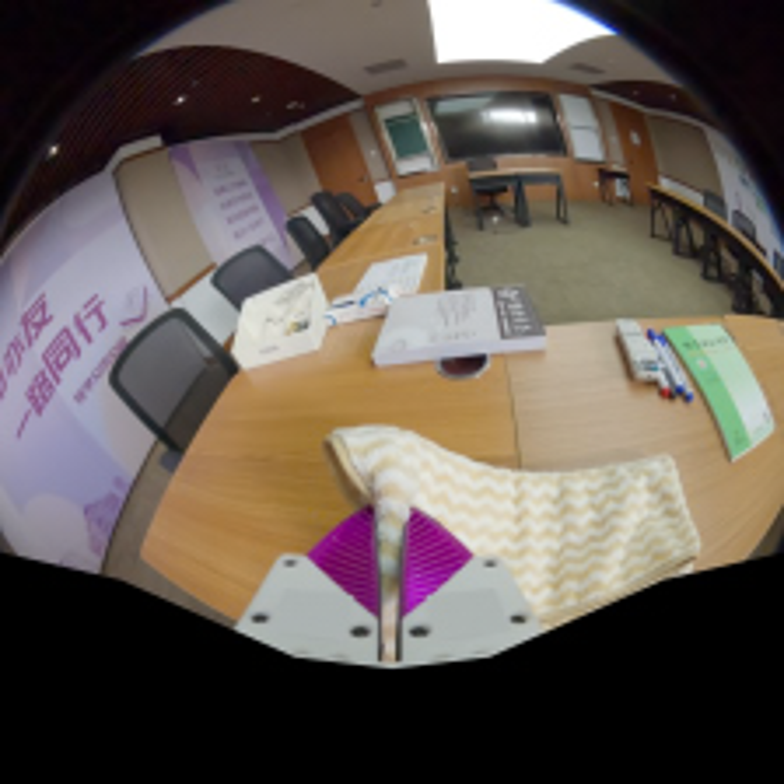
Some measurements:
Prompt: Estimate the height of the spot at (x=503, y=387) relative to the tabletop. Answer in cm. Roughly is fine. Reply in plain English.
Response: It's 0 cm up.

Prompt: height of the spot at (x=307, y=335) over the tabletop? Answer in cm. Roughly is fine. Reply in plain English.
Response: Its height is 4 cm.

